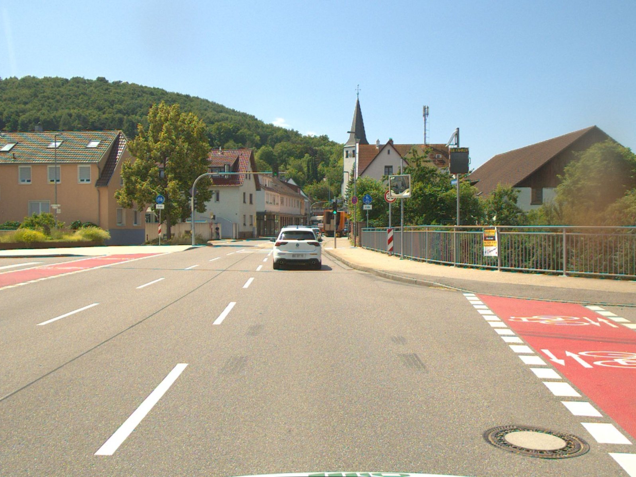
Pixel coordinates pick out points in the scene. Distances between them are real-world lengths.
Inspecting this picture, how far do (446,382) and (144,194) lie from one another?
1783 inches

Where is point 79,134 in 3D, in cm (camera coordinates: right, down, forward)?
(-2151, -897, 5814)

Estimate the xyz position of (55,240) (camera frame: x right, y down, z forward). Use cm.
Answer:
(-1511, 9, 3707)

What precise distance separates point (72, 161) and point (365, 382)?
5268 cm

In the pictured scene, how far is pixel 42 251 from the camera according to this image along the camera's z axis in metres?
33.7

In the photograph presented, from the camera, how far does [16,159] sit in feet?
181

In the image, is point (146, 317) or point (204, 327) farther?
point (146, 317)

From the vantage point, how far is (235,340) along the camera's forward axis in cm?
889

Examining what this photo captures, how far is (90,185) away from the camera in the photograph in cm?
5423

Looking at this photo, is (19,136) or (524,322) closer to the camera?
(524,322)

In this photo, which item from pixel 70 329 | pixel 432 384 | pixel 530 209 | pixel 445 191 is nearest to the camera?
pixel 432 384

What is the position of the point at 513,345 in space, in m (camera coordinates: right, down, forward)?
(2.63, 1.37, 8.61)

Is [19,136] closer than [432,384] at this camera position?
No

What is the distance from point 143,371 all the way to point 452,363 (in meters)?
3.49

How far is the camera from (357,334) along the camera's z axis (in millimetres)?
9500

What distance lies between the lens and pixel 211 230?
7430 centimetres

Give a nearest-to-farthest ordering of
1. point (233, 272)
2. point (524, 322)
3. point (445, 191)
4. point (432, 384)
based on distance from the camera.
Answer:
1. point (432, 384)
2. point (524, 322)
3. point (233, 272)
4. point (445, 191)

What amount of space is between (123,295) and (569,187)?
119 feet

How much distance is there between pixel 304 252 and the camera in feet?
73.1

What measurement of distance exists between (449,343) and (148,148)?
4603 centimetres

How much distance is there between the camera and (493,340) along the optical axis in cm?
906

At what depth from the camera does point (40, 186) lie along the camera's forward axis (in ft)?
179

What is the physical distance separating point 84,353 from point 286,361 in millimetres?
2545
